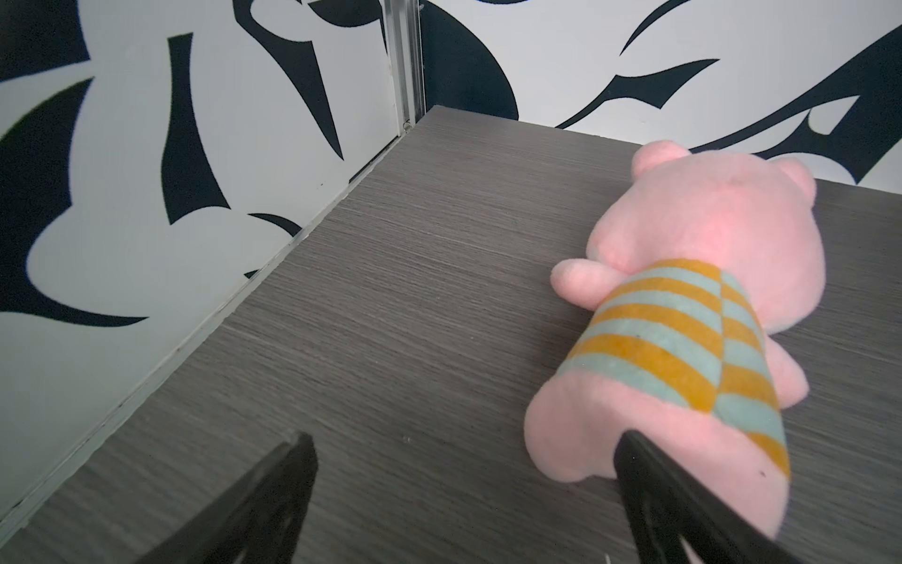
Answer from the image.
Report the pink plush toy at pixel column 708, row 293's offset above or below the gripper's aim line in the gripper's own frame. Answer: Up by 0.024 metres
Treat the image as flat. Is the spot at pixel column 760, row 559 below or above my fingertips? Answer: Below
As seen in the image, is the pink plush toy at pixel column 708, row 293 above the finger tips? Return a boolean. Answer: True
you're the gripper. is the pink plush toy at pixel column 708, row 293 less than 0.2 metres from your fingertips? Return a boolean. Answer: True
